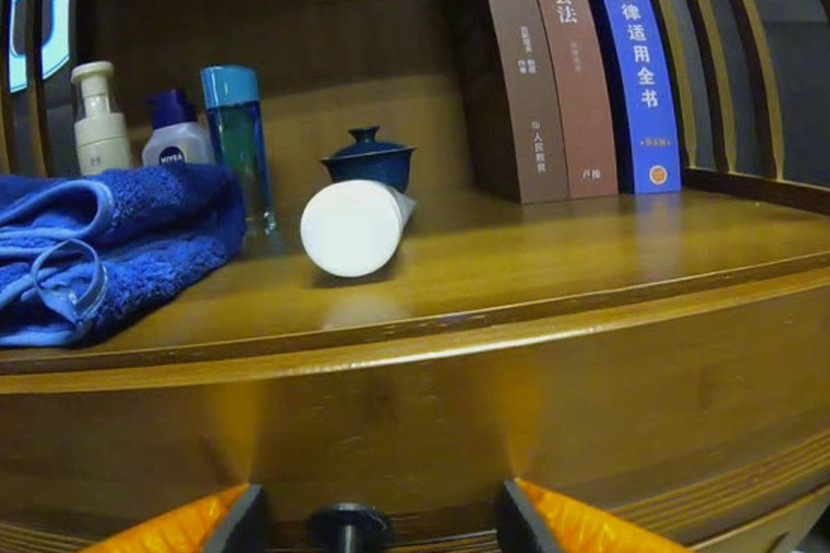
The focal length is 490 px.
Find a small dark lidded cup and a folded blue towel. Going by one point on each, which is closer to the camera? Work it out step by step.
Small dark lidded cup: at (367, 160), depth: about 34.0 cm
Folded blue towel: at (48, 257), depth: about 13.8 cm
Compare the depths: 13.8 < 34.0
Closer: folded blue towel
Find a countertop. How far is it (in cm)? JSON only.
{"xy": [612, 257], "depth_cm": 16.0}
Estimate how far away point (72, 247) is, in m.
0.142
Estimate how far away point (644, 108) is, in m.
0.273
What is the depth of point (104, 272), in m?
0.146
